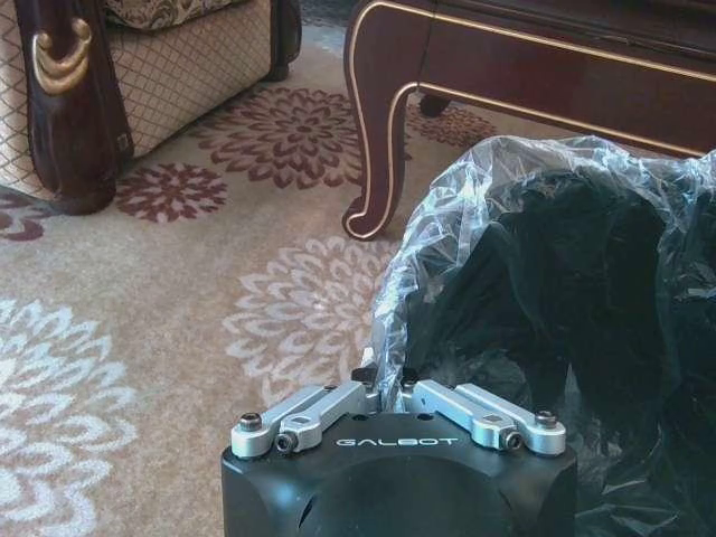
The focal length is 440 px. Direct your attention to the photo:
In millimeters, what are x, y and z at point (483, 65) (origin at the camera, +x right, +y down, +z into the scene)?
(173, -290, 607)

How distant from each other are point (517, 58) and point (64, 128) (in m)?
0.676

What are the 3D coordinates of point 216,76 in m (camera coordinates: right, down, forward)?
(-0.339, -0.472, 1.042)

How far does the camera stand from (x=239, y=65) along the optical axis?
44.22 inches

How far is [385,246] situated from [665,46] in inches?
20.95

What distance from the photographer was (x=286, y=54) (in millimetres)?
1314

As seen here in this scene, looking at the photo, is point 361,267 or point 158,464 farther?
point 361,267

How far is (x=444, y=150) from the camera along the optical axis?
121.1 centimetres

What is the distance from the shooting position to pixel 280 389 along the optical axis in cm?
62.2

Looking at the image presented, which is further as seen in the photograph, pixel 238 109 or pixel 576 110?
pixel 238 109

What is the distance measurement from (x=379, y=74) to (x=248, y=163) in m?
0.476

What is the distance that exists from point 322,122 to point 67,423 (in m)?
0.960

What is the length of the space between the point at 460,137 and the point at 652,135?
71.2 centimetres

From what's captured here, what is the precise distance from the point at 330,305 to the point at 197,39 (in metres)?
0.646

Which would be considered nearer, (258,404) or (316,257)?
(258,404)

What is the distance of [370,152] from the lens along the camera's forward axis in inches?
30.33

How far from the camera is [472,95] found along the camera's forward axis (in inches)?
25.60

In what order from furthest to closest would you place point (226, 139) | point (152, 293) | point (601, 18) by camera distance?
1. point (226, 139)
2. point (152, 293)
3. point (601, 18)

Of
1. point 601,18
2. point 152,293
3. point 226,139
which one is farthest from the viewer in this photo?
point 226,139

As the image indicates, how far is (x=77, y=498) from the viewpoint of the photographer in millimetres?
486

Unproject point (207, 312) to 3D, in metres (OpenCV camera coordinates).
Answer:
(-0.243, 0.061, 0.705)

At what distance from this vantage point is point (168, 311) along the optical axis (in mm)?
695

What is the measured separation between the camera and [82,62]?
25.77 inches
